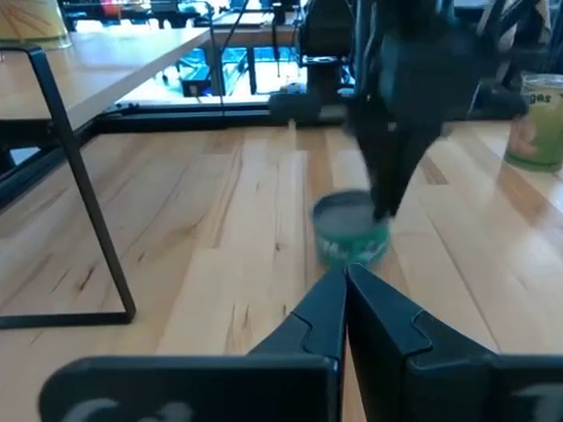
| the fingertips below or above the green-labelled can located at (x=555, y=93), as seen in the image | Below |
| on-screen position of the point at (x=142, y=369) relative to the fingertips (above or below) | Below |
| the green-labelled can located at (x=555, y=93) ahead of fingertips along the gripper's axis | 13 in |
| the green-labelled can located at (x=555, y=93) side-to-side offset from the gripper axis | 10 in right |
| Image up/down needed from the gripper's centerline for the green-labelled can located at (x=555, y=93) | Up |
